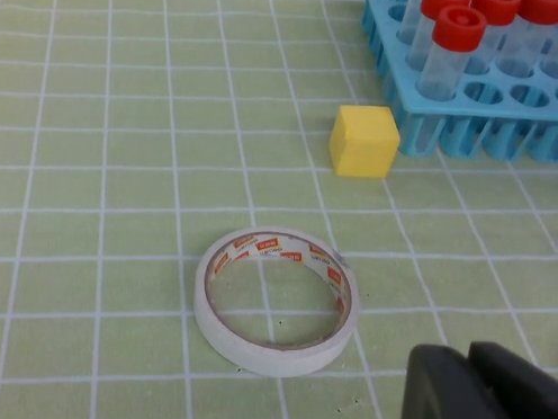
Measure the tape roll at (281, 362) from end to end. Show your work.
Physical span ≈ 9.4 cm
Opposite edges: (195, 302), (359, 302)
Span in the image = 359 - 195 = 164 px
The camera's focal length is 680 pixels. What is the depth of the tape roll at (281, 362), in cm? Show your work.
Distance = focal length * physical span / span in the image = 680 * 9.4 / 164 = 39.0 cm
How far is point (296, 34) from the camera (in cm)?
62.7
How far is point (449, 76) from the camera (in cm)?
46.5
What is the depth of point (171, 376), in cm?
37.1
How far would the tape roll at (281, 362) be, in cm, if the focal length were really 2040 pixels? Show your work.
Distance = focal length * physical span / span in the image = 2040 * 9.4 / 164 = 116.9 cm
